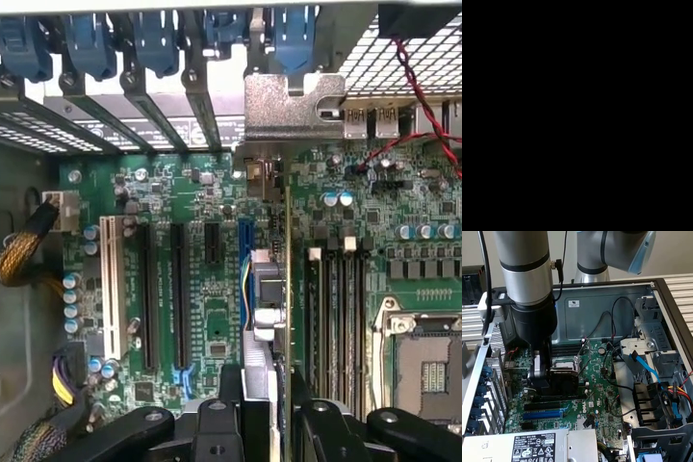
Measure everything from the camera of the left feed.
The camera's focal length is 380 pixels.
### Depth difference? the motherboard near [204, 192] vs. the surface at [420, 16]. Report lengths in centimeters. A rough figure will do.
14 cm.

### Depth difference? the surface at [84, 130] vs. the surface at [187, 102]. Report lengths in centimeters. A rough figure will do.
4 cm.

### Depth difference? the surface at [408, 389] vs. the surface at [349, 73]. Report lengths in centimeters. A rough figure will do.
7 cm.

